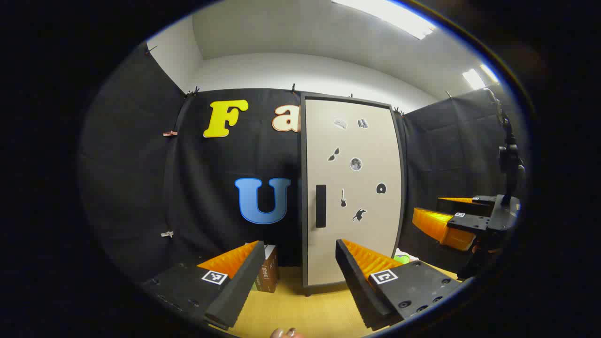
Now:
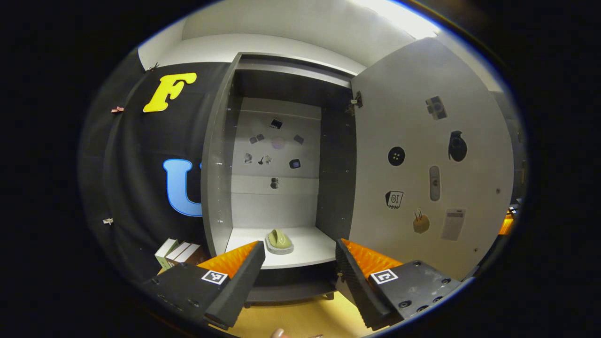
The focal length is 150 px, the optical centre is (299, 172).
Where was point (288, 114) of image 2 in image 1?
hidden
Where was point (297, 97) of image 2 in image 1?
hidden
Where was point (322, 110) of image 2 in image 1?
hidden
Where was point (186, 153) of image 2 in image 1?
[256, 173]
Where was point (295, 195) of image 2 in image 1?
hidden
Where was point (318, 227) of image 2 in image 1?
hidden
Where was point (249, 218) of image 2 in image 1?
hidden
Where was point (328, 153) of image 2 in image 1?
hidden
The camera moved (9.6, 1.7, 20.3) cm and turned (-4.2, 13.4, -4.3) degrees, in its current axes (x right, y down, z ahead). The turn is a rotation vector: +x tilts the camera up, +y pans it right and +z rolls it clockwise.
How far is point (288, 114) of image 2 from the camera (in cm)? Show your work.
Match in image 1: hidden, so can't triangulate
Depth: about 62.3 cm
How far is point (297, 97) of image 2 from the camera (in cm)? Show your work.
Match in image 1: hidden, so can't triangulate
Depth: about 54.6 cm
